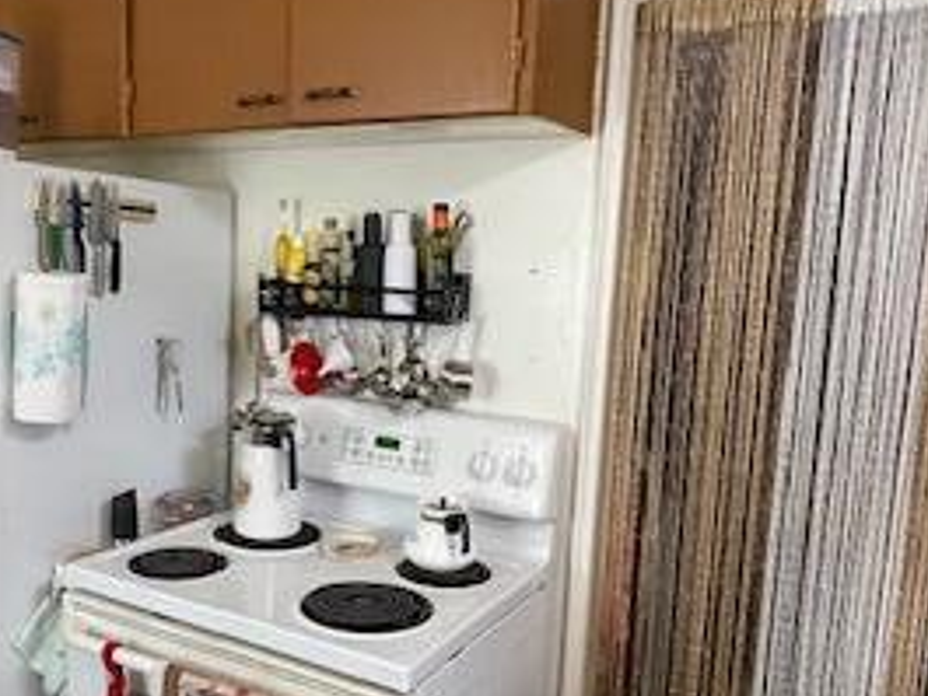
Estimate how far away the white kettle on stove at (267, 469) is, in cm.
203.5
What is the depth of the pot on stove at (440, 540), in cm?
185.9
